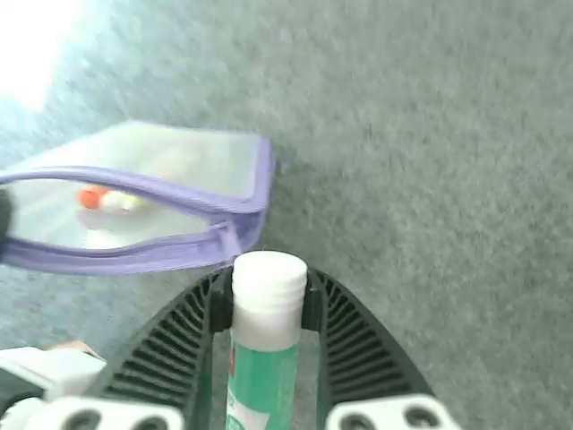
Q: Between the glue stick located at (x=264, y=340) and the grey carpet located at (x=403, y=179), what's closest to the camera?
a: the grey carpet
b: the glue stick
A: b
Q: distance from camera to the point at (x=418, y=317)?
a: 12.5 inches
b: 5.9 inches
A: a
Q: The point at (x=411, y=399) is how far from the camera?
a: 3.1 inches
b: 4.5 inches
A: a
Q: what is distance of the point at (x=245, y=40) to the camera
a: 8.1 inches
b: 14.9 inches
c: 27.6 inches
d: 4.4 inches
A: b
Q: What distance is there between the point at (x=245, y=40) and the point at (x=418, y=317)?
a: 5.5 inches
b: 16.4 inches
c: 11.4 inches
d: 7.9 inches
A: c
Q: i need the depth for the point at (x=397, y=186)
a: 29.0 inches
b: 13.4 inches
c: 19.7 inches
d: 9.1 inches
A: b
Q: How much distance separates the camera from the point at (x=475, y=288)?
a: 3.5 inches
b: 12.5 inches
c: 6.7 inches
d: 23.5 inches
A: b
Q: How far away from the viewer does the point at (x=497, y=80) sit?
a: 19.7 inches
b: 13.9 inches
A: b
